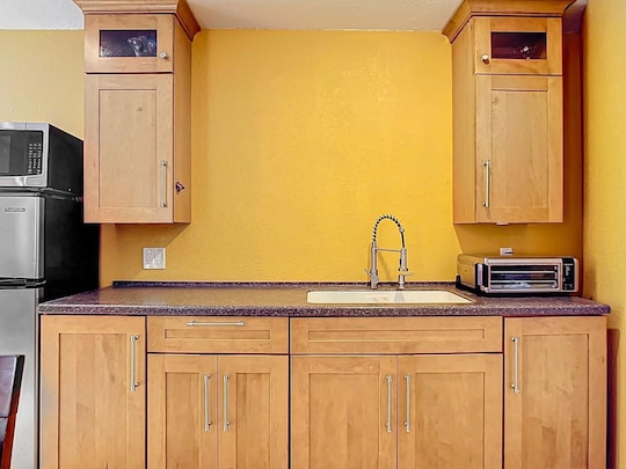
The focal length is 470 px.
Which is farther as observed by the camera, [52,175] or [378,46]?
[378,46]

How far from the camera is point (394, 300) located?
8.06ft

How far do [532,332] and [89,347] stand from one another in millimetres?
1859

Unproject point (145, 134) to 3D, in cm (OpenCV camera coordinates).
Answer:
(-81, -48, 229)

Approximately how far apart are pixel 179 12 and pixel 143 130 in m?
0.60

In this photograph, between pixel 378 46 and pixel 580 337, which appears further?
pixel 378 46

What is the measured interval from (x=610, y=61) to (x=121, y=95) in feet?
7.48

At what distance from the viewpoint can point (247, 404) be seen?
1.99 meters

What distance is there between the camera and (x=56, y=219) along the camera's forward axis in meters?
2.17

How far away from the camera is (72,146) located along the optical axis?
7.58ft

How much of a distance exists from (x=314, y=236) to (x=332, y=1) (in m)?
1.20

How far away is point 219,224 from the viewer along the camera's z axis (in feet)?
8.58

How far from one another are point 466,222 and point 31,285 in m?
2.05

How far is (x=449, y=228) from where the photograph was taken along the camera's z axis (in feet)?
8.59

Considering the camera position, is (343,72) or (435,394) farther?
(343,72)

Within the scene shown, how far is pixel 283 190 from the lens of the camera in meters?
2.61

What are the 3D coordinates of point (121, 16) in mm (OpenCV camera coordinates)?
(-930, -1057, 2272)

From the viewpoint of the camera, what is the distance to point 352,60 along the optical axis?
8.50 feet

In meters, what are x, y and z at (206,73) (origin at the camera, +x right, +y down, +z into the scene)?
(-0.58, -0.89, 2.59)

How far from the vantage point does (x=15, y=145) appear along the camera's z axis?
6.74 feet

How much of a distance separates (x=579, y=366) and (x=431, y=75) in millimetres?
1617
